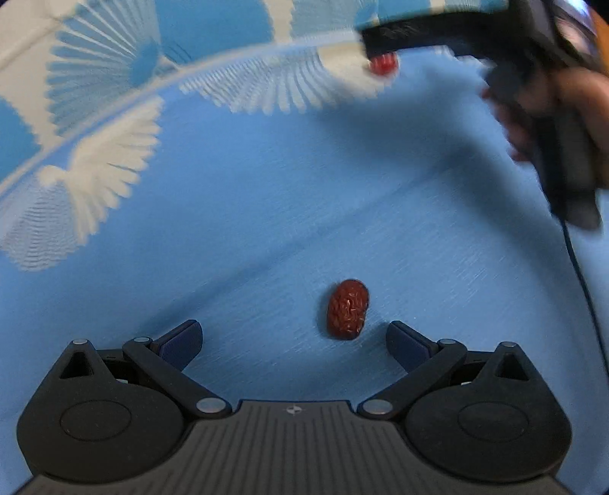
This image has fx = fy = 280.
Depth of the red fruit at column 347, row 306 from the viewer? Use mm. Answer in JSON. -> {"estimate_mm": 134}
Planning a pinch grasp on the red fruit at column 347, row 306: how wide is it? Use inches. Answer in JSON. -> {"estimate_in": 0.7}
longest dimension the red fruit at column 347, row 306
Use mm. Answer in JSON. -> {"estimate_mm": 30}
